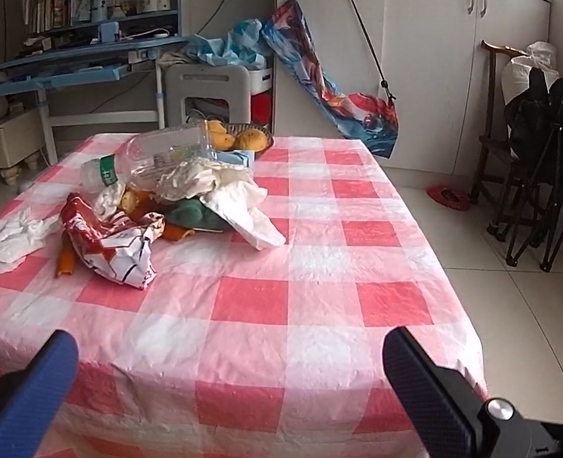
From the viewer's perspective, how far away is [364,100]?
129.5cm

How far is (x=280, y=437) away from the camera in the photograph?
239mm

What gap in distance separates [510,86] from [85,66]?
1.522 meters

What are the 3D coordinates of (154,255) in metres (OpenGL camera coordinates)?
(-0.116, -0.025, -0.326)

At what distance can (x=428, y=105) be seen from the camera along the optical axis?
1341 mm

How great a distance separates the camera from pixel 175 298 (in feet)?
0.910

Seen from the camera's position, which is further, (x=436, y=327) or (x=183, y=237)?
(x=183, y=237)

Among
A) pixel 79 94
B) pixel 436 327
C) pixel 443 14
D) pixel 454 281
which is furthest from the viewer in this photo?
pixel 79 94

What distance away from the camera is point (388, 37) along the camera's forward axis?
3.978 ft

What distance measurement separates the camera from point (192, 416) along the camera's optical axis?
227mm

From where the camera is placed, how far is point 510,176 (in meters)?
1.121

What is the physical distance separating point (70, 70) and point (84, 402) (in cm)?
116.4

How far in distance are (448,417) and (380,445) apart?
221 mm

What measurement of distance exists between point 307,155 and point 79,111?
145.4 centimetres

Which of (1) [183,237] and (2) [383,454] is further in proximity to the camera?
(1) [183,237]

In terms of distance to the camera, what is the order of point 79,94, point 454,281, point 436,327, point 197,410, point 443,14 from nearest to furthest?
1. point 197,410
2. point 436,327
3. point 454,281
4. point 443,14
5. point 79,94

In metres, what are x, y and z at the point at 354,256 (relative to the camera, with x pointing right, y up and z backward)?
(0.068, -0.025, -0.341)

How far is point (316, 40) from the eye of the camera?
4.002 ft

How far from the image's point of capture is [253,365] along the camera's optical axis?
22.6 cm

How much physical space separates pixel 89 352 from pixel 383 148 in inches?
52.11

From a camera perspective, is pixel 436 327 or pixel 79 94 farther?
pixel 79 94

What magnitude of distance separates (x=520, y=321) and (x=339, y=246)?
857 mm

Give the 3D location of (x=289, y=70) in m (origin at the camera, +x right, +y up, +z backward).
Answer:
(0.041, 0.574, -1.272)
